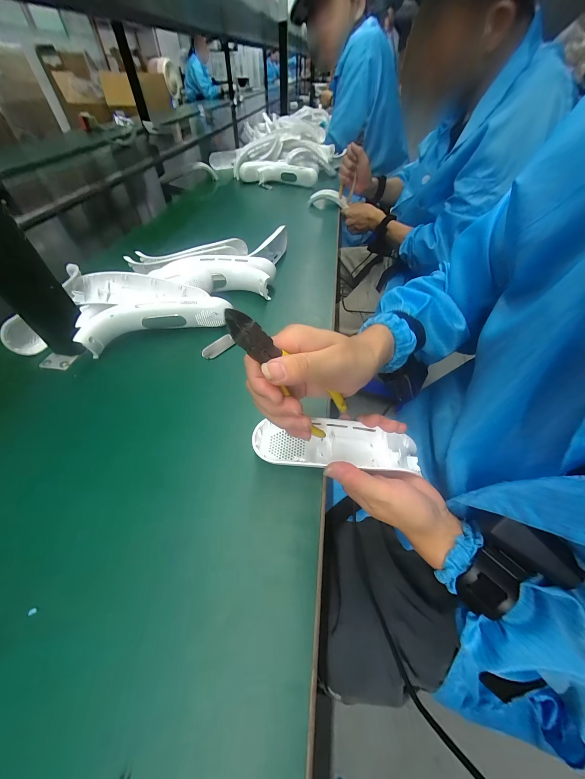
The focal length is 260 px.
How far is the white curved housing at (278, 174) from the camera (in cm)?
89.2
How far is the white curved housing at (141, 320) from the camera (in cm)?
37.1
